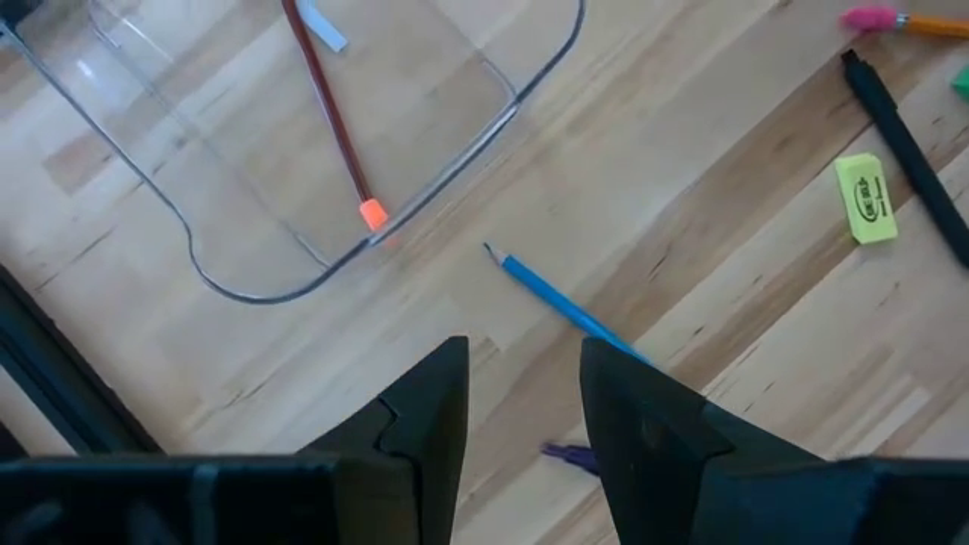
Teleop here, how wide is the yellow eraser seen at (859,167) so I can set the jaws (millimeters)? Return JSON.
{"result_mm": 23}

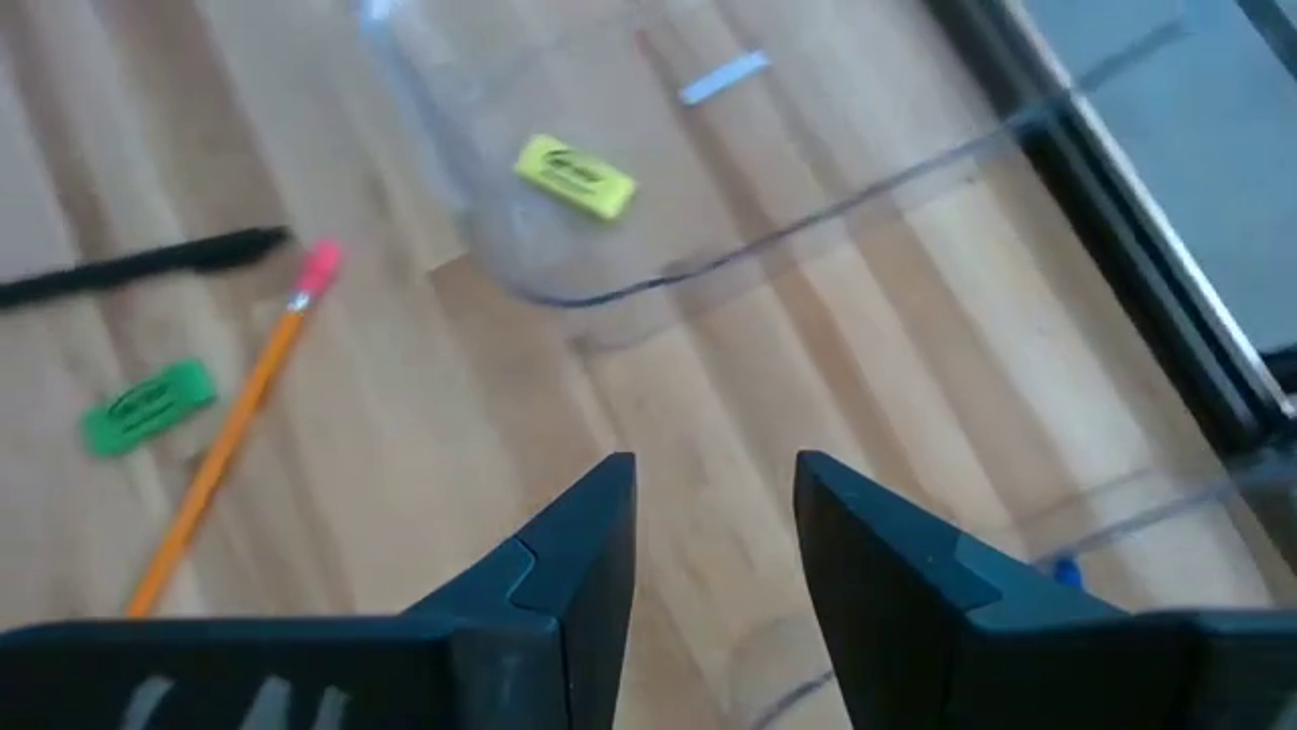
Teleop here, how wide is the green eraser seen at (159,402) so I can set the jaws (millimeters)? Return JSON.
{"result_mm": 21}

